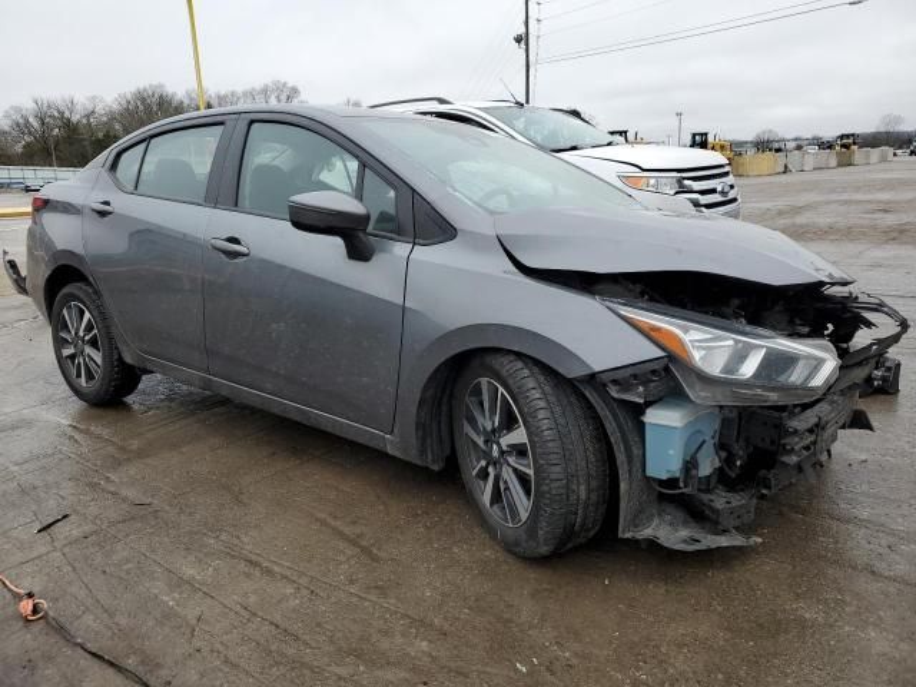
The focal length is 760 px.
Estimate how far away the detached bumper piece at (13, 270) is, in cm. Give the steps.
Endpoints: (3, 249), (26, 296)
Real size ≈ 34.8 cm
Apparent size = √((26 - 3)² + (296 - 249)²) = 52 px
Depth = focal length · real size / apparent size = 760 · 34.8 / 52 = 508.6 cm
